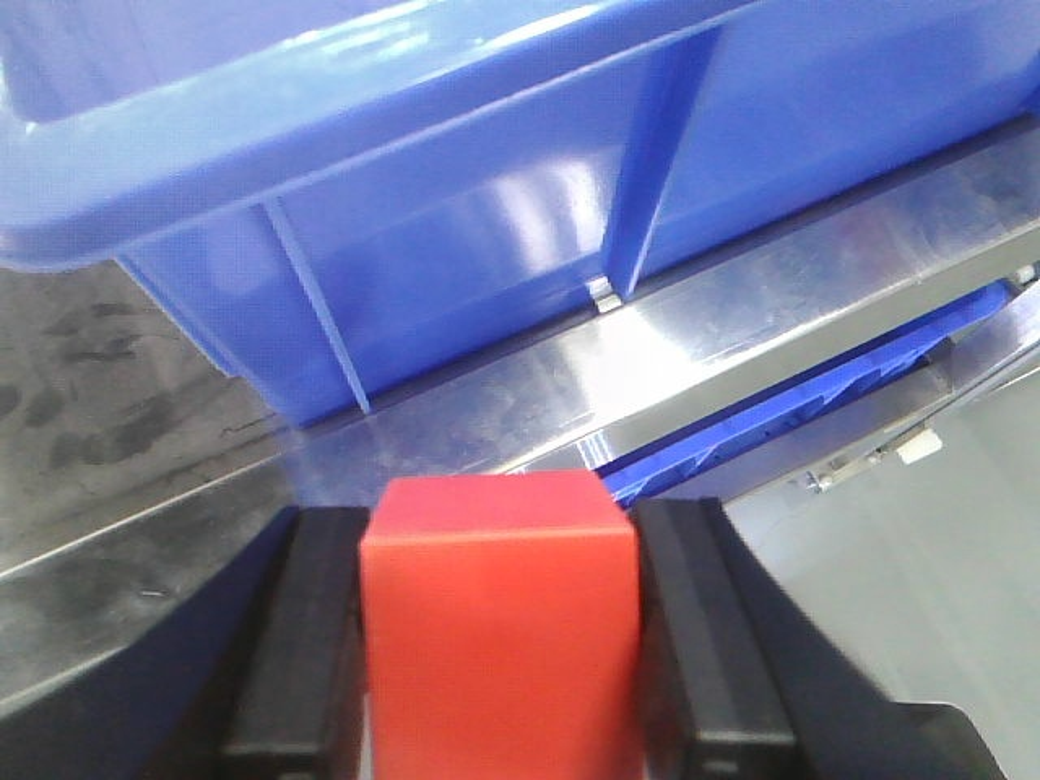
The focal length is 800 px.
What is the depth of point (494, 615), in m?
0.10
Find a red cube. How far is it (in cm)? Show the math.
Pixel: (491, 611)
Opposite edges: (364, 624), (641, 624)
Size in the image = 641 - 364 = 277 px
True size ≈ 3.4 cm
Distance from the camera = focal length × true size / size in the image = 800 × 3.4 / 277 = 9.8 cm
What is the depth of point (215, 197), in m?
0.13
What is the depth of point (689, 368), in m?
0.27
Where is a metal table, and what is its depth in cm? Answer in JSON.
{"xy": [148, 538], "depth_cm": 24.9}
